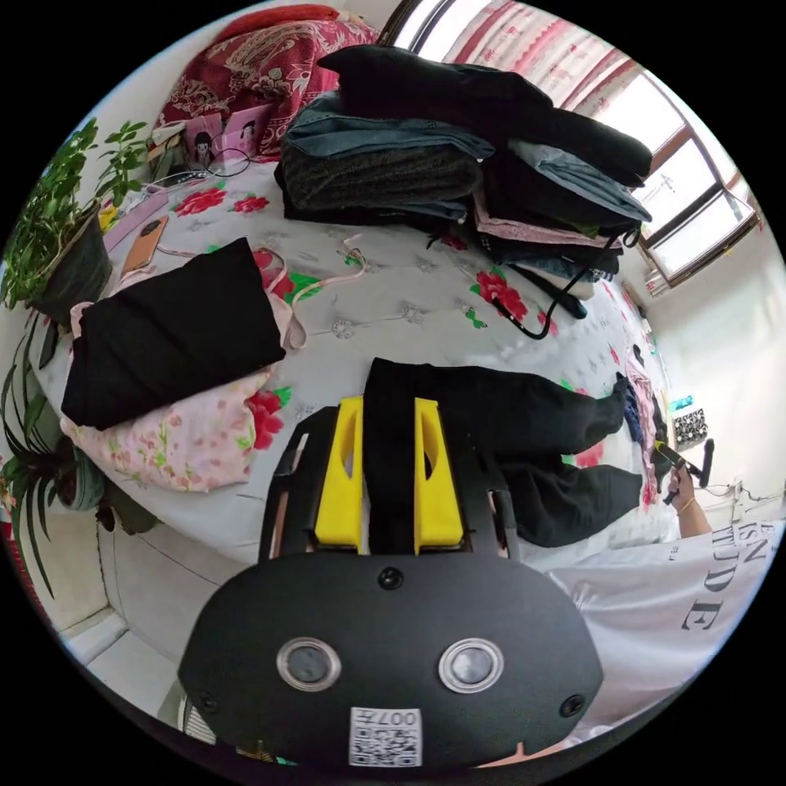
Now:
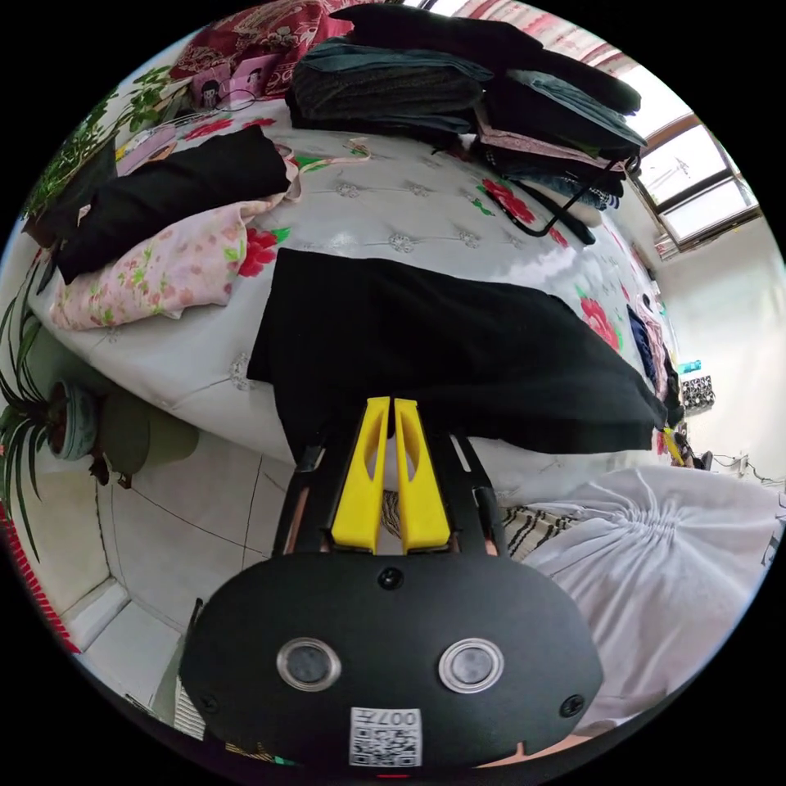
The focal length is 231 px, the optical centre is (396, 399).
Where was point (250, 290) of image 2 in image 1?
[265, 463]
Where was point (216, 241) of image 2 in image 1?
[227, 435]
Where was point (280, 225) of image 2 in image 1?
[281, 383]
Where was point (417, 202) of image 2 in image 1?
[412, 332]
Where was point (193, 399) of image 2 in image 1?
[233, 550]
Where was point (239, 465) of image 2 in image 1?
hidden
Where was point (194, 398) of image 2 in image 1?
[233, 550]
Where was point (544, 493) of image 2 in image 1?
hidden
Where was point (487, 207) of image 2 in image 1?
[481, 315]
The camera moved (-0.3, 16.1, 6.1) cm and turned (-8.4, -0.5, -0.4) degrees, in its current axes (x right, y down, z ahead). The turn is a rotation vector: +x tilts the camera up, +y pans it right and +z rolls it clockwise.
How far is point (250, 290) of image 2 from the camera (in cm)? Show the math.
In image 1: (265, 463)
Lens distortion: too large to triangulate
Depth by eye ≈ 20.6 cm
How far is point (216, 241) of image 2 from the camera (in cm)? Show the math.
In image 1: (227, 435)
Lens distortion: too large to triangulate
Depth by eye ≈ 15.2 cm
